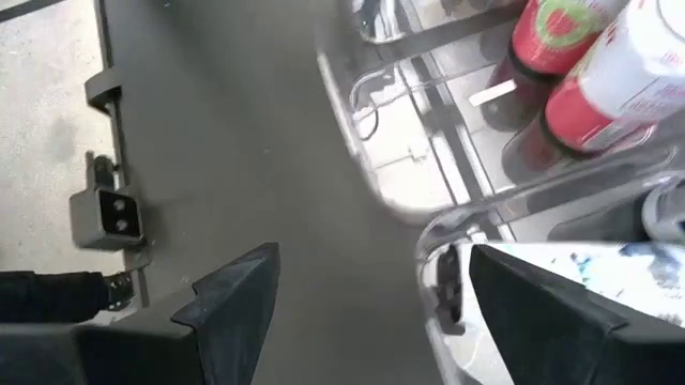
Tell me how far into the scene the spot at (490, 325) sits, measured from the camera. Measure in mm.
94
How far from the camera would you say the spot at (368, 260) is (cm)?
28.6
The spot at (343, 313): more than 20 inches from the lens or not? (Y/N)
N
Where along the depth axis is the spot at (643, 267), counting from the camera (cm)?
20.5
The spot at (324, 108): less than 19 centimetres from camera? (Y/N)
N
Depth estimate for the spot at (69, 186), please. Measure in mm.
1327
